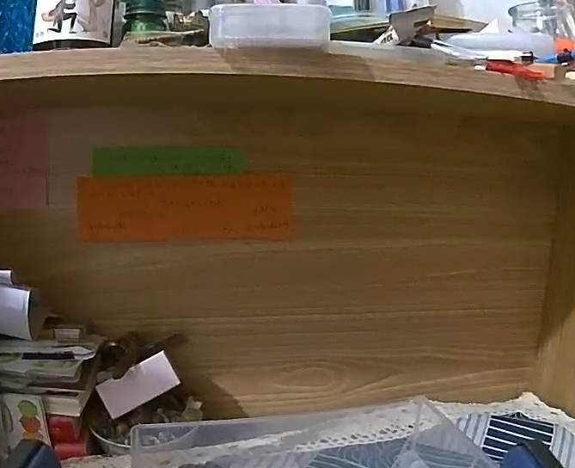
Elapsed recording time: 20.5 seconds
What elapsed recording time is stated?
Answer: 20.5 seconds
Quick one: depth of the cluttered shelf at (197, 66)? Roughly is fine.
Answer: 11 inches
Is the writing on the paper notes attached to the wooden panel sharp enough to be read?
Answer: No, the writing is too faint and blurred to be read.
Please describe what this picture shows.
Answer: The picture shows a wooden shelving unit with coloured paper notes on its back panel, assorted items on the upper shelf, and a stack of items, a filled bowl and a clear plastic container below.
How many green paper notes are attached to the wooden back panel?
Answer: One green note
